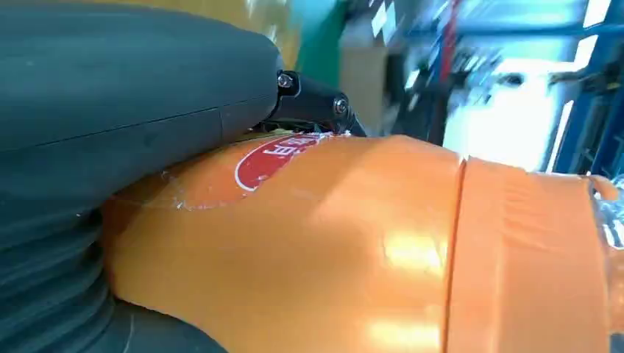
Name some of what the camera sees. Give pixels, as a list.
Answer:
- held orange bottle (353, 250)

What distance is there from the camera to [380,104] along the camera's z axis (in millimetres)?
743

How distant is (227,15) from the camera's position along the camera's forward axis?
0.406 m

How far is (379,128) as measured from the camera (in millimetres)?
767
